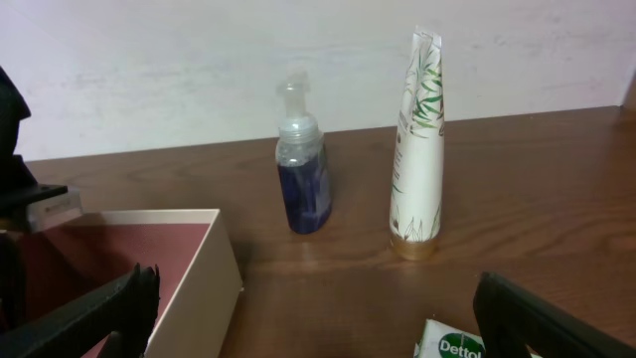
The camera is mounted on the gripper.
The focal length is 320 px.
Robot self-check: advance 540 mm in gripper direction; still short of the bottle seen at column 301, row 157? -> no
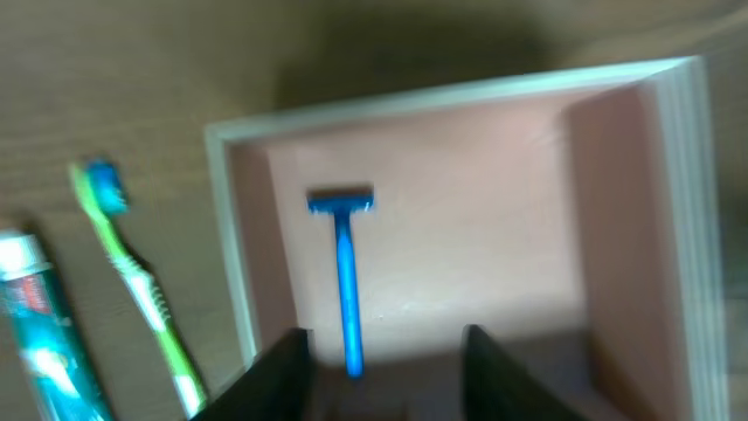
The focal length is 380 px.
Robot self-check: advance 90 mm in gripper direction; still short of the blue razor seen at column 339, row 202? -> yes
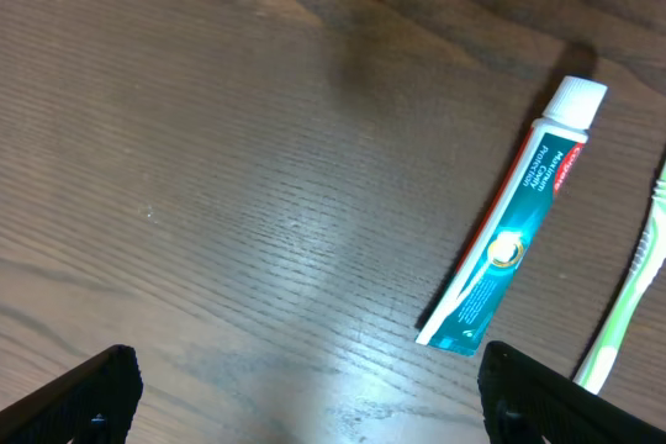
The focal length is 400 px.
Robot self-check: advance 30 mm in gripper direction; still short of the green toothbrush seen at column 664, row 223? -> yes
